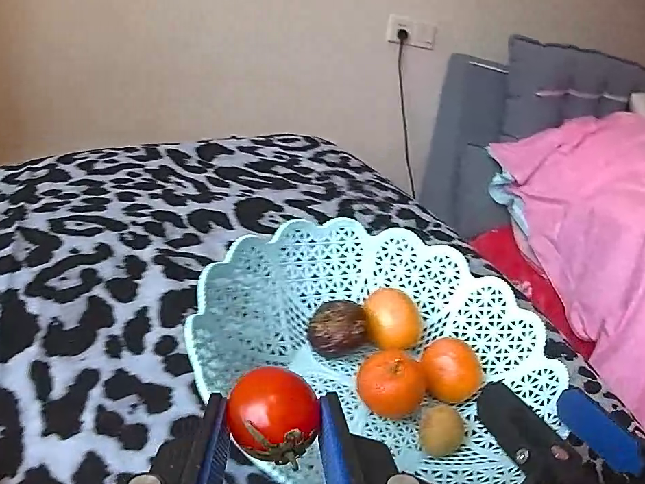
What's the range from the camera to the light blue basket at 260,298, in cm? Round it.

26 centimeters

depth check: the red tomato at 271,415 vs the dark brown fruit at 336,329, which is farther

the dark brown fruit

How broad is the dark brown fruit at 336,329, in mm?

37 millimeters

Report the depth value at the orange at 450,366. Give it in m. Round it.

0.23 meters

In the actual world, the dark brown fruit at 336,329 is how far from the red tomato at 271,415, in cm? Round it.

15 centimeters

